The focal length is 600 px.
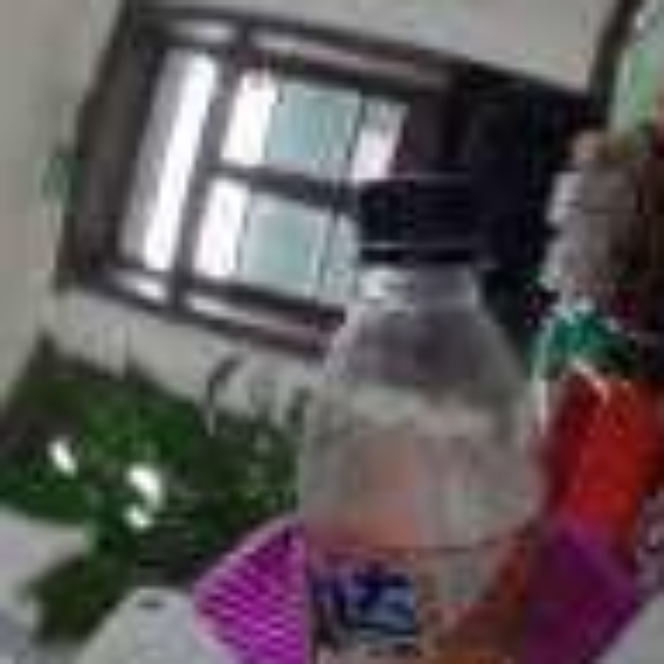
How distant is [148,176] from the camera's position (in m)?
3.85

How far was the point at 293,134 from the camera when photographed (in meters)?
3.66

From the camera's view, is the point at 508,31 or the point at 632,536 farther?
the point at 508,31

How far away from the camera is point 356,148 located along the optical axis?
142.83 inches

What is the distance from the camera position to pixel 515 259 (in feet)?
3.03

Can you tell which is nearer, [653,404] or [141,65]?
[653,404]

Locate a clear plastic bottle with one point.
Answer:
[425,466]

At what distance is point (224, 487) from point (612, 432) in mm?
308

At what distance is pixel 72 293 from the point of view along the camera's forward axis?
3681 mm

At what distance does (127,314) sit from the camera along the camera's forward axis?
3.65 meters

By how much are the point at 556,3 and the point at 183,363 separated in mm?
3063

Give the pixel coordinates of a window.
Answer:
(280, 169)

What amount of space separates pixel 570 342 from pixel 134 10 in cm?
369.9

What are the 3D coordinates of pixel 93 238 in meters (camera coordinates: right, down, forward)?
(-1.606, -0.578, 3.777)

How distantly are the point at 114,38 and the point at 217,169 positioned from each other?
3.615ft

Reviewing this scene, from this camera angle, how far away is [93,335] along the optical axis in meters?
3.72

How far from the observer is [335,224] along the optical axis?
3761 millimetres

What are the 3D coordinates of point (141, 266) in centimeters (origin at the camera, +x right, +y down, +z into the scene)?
(-130.1, -41.7, 395.2)

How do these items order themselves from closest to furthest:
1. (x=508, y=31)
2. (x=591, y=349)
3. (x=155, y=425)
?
(x=591, y=349)
(x=155, y=425)
(x=508, y=31)
